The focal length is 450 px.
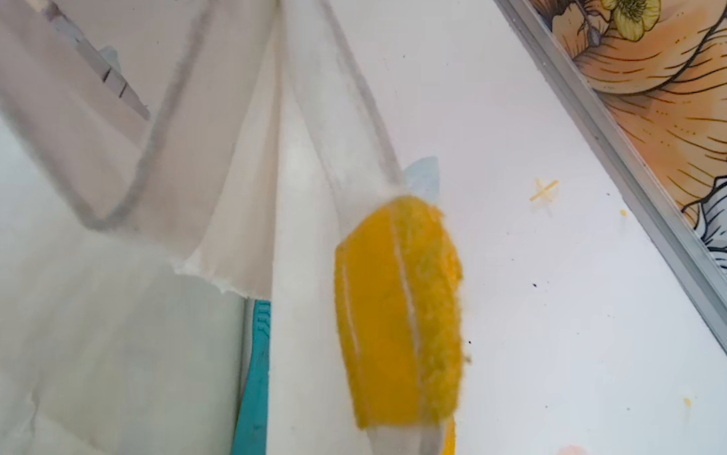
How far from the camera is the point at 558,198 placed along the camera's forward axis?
1.019 feet

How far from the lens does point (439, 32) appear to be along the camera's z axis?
1.227 ft

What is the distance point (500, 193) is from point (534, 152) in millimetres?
41

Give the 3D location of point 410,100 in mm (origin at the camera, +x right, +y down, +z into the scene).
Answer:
(38, -91, 352)

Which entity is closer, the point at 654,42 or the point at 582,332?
the point at 582,332

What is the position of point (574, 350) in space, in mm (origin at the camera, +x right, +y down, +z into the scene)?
(135, 74, 276)

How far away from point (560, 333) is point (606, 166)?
12.2 cm

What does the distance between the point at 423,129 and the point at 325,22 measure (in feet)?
0.793

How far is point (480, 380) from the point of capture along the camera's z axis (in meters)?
0.275

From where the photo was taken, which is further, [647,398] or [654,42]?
[654,42]

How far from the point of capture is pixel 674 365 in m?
0.268

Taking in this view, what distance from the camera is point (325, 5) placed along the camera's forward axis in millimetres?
106

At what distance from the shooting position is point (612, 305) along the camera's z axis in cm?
28.3

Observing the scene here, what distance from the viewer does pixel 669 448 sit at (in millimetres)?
253

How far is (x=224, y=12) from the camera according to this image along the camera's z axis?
99mm

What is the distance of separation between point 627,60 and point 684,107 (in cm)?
5.7

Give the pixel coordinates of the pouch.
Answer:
(3, 381)
